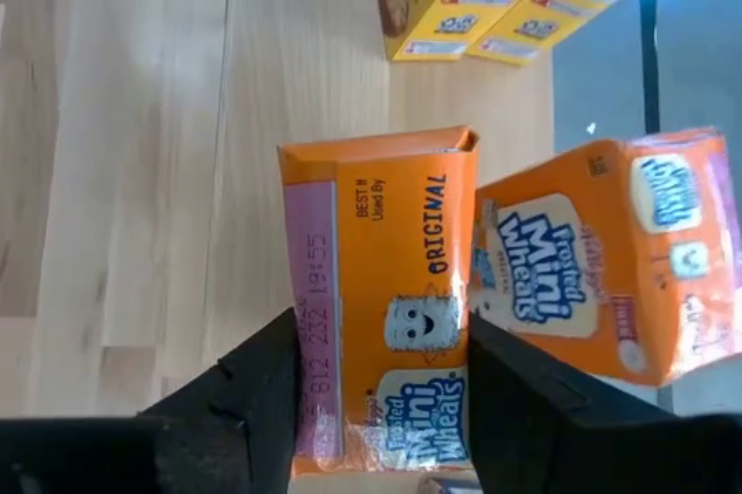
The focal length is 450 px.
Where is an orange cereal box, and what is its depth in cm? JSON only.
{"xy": [610, 280], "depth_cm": 13.4}
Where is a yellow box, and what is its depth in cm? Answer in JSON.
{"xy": [433, 28], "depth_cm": 21.5}
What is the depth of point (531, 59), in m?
0.260
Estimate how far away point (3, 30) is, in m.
0.327
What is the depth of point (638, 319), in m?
0.127
